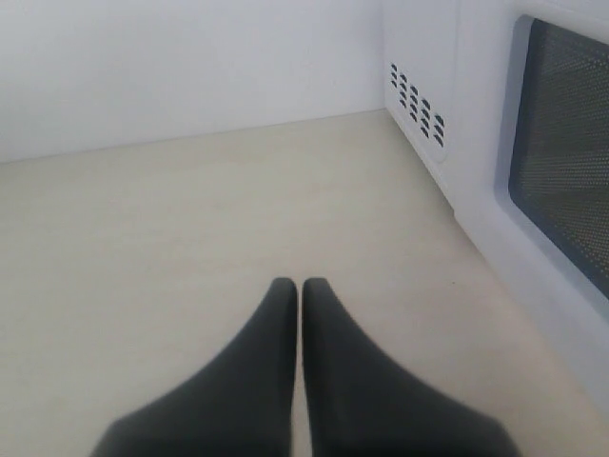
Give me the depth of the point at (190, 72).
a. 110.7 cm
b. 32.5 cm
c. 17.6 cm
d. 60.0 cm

d. 60.0 cm

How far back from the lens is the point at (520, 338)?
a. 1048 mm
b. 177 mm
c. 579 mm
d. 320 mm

d. 320 mm

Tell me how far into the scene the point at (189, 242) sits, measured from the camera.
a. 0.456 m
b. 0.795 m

a. 0.456 m

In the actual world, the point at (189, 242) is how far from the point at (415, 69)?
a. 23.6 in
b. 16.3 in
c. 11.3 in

c. 11.3 in

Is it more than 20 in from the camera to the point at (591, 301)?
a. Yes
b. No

b. No

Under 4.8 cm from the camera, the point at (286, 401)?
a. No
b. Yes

a. No

